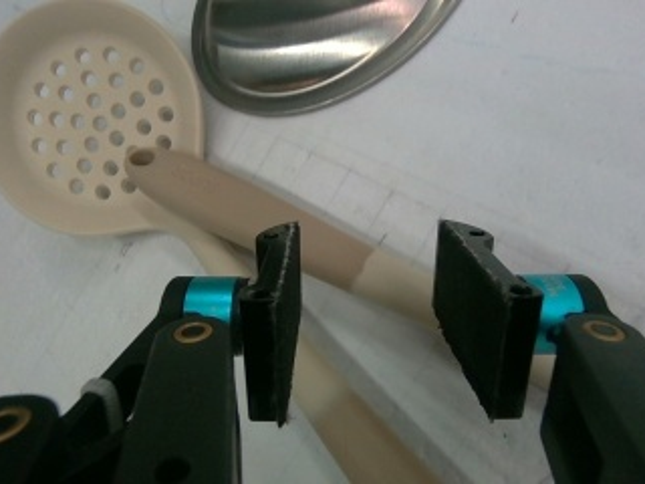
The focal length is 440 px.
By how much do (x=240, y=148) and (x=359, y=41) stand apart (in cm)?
6.6

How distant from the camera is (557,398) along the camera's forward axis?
70 millimetres

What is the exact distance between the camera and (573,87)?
0.132 metres

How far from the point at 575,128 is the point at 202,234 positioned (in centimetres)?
13.2

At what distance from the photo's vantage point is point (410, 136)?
0.154 m

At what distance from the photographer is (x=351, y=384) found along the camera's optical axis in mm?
138

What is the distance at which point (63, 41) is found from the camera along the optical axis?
0.643 ft

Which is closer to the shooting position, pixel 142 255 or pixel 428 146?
pixel 428 146

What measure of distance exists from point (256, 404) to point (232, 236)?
93 mm

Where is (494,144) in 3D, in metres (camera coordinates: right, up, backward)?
(0.055, 0.031, -0.139)

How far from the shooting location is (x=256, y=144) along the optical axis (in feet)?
0.611

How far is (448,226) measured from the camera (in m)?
0.093

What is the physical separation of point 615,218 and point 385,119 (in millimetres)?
80

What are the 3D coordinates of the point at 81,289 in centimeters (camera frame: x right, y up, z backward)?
(-11.7, -2.3, -21.2)

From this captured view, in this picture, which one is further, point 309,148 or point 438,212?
point 309,148

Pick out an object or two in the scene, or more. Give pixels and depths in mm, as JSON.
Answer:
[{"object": "skimmer", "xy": [87, 126], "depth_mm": 201}]

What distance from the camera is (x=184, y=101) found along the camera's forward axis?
192 millimetres

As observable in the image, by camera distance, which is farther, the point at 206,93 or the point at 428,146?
the point at 206,93
